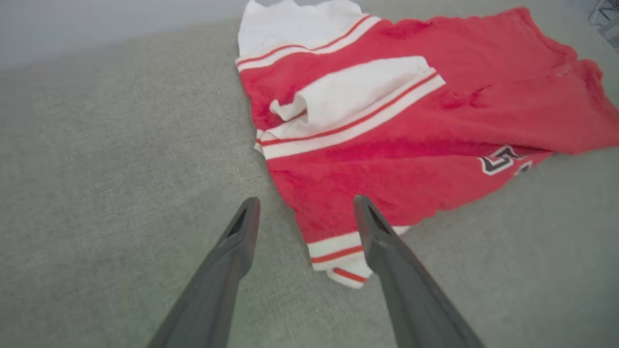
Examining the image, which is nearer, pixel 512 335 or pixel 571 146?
pixel 512 335

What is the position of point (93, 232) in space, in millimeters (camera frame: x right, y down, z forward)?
(-151, 48, 161)

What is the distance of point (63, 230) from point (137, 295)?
0.240ft

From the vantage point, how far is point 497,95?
9.75 inches

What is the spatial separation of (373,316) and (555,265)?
0.179m

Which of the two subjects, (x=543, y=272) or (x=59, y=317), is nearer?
(x=59, y=317)

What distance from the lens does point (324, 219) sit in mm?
174

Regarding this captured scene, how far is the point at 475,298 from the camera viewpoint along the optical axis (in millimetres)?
176

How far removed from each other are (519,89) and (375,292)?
0.277 metres

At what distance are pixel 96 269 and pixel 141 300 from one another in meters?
0.038

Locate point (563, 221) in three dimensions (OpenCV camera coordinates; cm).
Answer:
(24.6, 5.5, 21.4)

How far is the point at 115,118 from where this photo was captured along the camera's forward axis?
0.647 ft

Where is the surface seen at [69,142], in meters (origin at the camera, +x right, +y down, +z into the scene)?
(-0.193, -0.018, 0.184)

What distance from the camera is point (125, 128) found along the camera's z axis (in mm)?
195

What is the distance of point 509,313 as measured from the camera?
177 mm

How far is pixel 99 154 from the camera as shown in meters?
0.184

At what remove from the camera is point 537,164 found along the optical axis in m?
0.232

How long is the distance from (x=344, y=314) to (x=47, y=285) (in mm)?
199

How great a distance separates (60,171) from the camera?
175mm

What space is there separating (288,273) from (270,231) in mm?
33

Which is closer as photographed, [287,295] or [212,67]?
[287,295]
